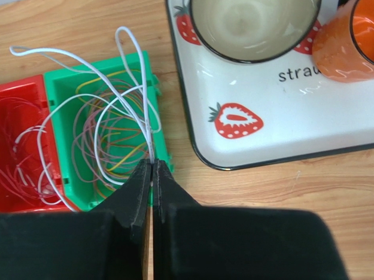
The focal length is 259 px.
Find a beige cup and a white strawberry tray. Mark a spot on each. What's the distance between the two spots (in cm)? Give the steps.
Beige cup: pixel (252, 22), depth ~ 31.5 cm
White strawberry tray: pixel (282, 112), depth ~ 32.3 cm
Offset in the image plane ~ 11.7 cm
Depth offset = 32.3 - 31.5 = 0.8 cm
Straight-line distance = sqrt(offset in the image plane**2 + depth offset**2) = sqrt(11.7**2 + 0.8**2) = 11.7 cm
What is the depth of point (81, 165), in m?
0.315
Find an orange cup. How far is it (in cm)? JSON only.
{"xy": [372, 34], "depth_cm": 29.5}
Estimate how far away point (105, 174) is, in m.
0.339
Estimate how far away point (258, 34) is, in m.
0.313
